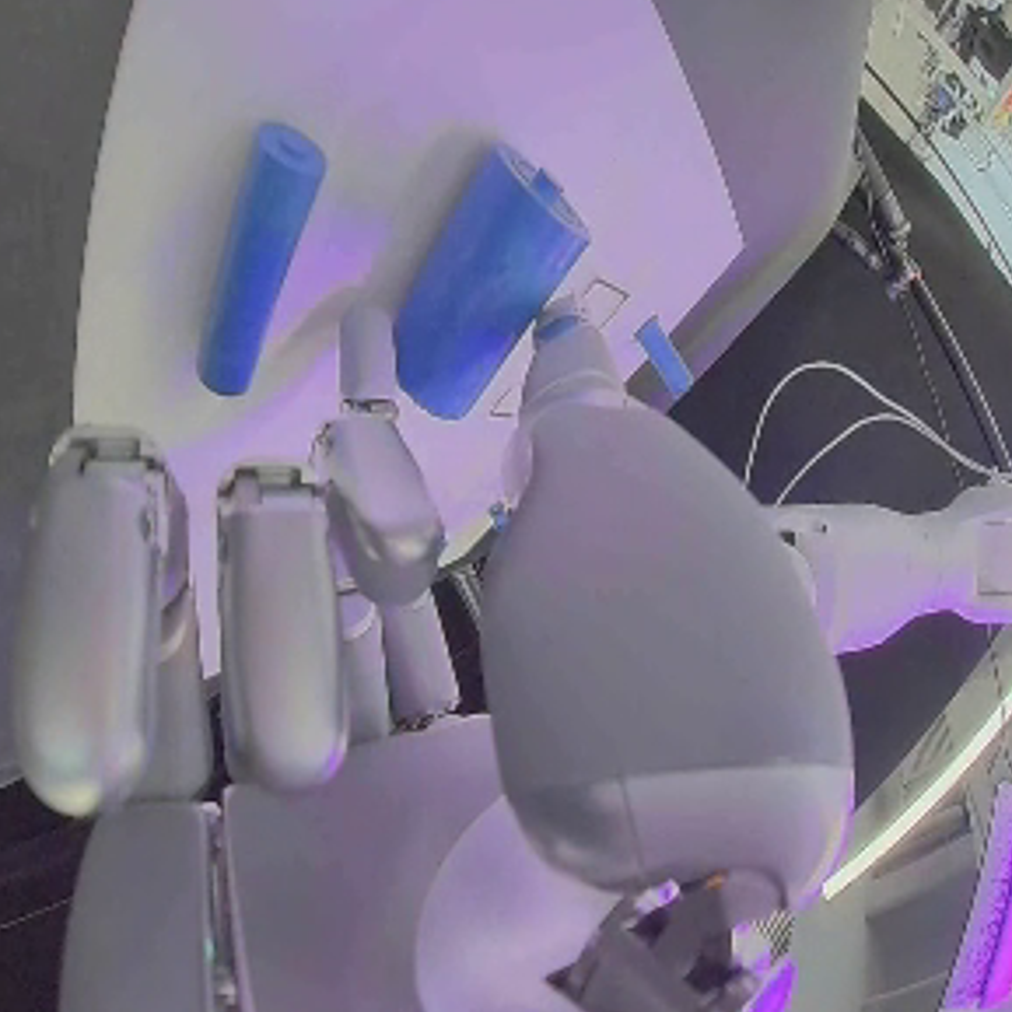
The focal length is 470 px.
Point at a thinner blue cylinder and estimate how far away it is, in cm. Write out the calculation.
Location: (260, 253)
Endpoints: (226, 392), (295, 131)
Size in pixels = √((295 − 226)² + (392 − 131)²) = 270 px
True size ≈ 4.9 cm
Distance from the camera = focal length × true size ÷ size in pixels = 470 × 4.9 ÷ 270 = 8.5 cm
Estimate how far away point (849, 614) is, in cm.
32.7
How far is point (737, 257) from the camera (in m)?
0.332
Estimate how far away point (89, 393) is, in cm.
9.2
